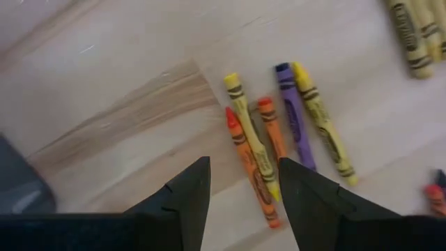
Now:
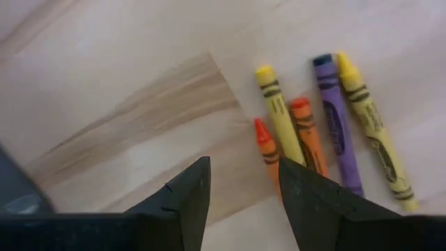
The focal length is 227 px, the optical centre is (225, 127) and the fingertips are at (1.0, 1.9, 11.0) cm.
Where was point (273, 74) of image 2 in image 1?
[237, 80]
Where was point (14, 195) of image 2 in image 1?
[18, 182]
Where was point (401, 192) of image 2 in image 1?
[344, 170]
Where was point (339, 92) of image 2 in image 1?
[295, 92]
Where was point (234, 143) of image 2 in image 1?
[214, 133]
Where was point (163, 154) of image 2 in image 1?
[153, 144]
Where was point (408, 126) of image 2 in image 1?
[348, 119]
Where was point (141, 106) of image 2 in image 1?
[135, 103]
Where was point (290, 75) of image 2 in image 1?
[256, 80]
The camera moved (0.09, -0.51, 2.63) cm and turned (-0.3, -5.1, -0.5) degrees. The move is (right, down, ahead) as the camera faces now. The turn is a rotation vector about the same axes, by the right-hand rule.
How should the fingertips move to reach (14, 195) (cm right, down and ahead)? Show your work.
In image 1: (18, 182)
Lens distortion: small
With the camera's turn undone = (18, 182) rotated by (0.3, 5.1, 0.5) degrees = (52, 175)
Parallax in x = 52 - 14 = 38 px
Pixels from centre = 52 - 225 = -173 px
Depth = (focal length * move right - pixels from centre * move ahead) / parallax = (227 * 0.09 - (-173) * 2.63) / 38 = (20.43 - (-454.99)) / 38 = 475.42 / 38 = 12.5 cm
Right of the camera ~ -11.8 cm
Down from the camera ~ 3.8 cm
From the fingertips = (right, down, depth) - fingertips = (-11.8, 3.8, 12.5) - (1.0, 1.9, 11.0) = (-12.8, 1.9, 1.5) cm
Between the fingers? no
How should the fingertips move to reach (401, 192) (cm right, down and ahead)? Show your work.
In image 1: (344, 170)
Lens distortion: small
With the camera's turn undone = (344, 170) rotated by (0.3, 5.1, 0.5) degrees = (371, 172)
Parallax in x = 371 - 401 = -30 px
Pixels from centre = 371 - 225 = 146 px
Depth = (focal length * move right - pixels from centre * move ahead) / parallax = (227 * 0.09 - 146 * 2.63) / (-30) = (20.43 - 383.98) / (-30) = -363.55 / (-30) = 12.1 cm
Right of the camera = (x - centre x) * depth / focal length = (401 - 225) * 12.1 / 227 = 9.4 cm
Down from the camera = (y - centre y) * depth / focal length = (192 - 127) * 12.1 / 227 = 3.5 cm
From the fingertips = (right, down, depth) - fingertips = (9.4, 3.5, 12.1) - (1.0, 1.9, 11.0) = (8.4, 1.6, 1.1) cm
Between the fingers? no
